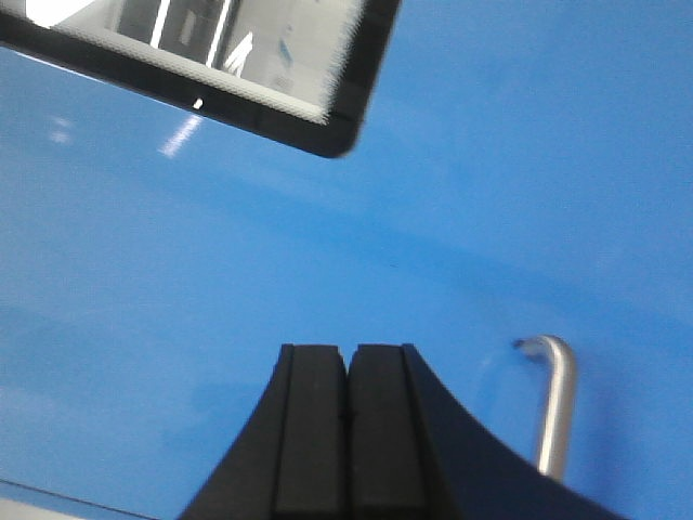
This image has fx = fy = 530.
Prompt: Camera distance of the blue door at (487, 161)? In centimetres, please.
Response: About 27.4 centimetres.

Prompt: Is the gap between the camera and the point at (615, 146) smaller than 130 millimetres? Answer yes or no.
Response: no

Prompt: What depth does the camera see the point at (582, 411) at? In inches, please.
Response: 10.7 inches from the camera.

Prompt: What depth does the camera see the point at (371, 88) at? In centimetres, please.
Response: The depth is 26.5 centimetres.

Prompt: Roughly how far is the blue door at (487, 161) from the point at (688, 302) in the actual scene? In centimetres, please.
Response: About 13.1 centimetres apart.

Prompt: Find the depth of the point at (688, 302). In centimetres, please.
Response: Close to 28.6 centimetres.

